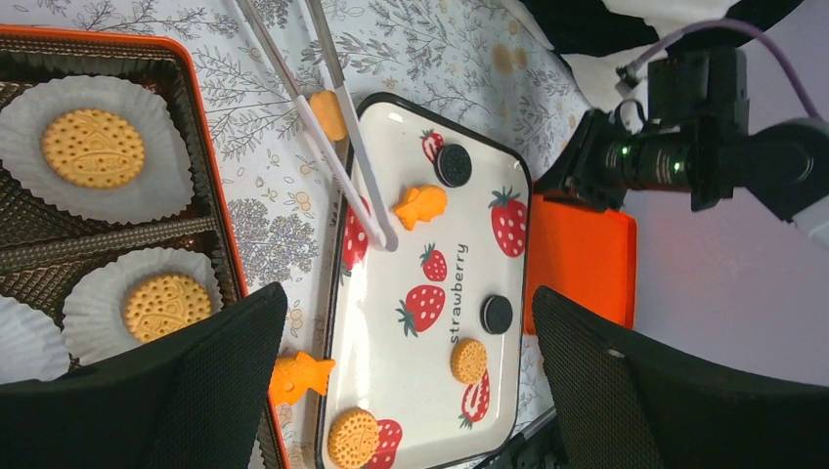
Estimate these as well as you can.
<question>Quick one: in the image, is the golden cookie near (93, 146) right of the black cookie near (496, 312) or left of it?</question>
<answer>Left</answer>
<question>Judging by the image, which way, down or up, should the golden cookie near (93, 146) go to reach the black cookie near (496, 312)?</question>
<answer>Down</answer>
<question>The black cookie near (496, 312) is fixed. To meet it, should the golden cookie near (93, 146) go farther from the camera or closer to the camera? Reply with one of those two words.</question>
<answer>Farther</answer>
